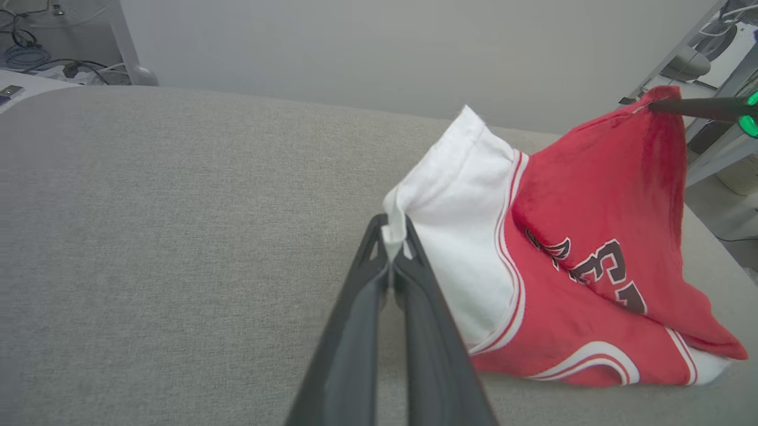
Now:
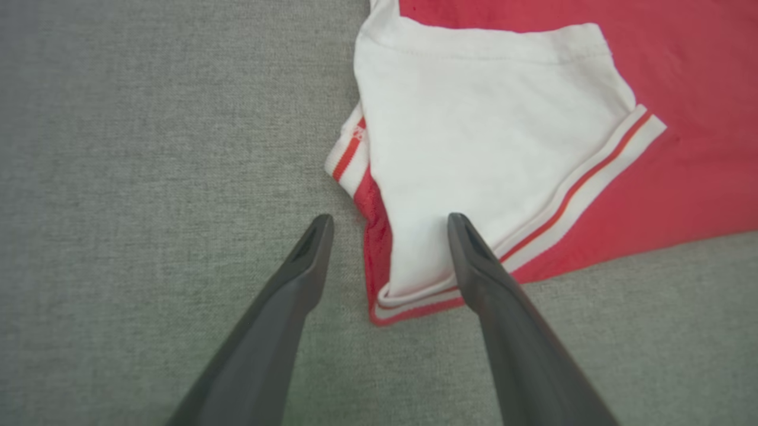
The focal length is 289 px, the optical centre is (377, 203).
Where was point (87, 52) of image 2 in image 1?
[185, 241]
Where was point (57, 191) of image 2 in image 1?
[170, 322]
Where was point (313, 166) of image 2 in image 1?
[309, 305]
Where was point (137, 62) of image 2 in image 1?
[215, 248]
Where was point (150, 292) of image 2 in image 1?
[222, 379]
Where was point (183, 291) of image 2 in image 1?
[240, 378]
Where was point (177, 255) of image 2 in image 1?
[237, 357]
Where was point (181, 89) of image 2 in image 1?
[240, 263]
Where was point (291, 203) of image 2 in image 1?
[297, 326]
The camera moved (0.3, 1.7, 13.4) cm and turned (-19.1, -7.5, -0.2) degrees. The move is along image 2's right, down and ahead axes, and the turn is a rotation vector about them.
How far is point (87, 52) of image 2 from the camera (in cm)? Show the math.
Match in image 1: (185, 241)
Lens distortion: too large to triangulate
Depth ≈ 12.4 cm
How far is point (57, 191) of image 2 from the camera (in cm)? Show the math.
Match in image 1: (170, 322)
Lens distortion: too large to triangulate
Depth ≈ 10.6 cm
